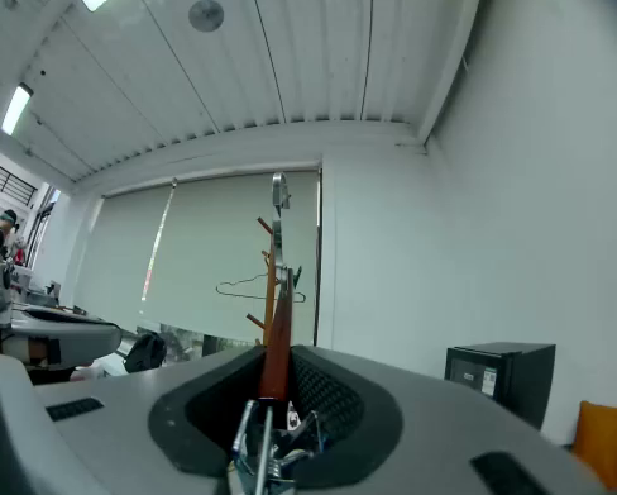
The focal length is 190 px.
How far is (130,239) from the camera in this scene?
1792mm

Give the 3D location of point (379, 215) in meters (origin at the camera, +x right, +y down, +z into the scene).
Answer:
(0.558, -0.245, 1.457)

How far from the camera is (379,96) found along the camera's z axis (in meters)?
1.451

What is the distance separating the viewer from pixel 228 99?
1437 mm

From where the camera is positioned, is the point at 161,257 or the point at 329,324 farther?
the point at 161,257

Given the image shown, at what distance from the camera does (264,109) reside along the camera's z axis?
1.596 meters

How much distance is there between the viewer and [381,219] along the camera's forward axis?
4.741 feet

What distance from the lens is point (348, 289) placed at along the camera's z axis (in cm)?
128.5

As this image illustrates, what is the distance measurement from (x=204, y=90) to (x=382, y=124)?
1.742 meters

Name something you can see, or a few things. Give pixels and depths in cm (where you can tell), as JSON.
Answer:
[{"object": "bar", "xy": [273, 372], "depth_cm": 8.9}, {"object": "metal clip", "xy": [264, 458]}]

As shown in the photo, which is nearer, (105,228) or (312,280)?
(312,280)

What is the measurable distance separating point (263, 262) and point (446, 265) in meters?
1.455

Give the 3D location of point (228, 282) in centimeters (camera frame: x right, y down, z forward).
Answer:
(-69.6, 31.2, 153.6)

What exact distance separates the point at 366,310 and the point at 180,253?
1.794 m

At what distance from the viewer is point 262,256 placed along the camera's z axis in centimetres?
160.5

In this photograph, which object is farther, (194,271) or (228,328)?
(194,271)

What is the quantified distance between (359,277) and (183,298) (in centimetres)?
155.1

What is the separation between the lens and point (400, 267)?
131.4 centimetres
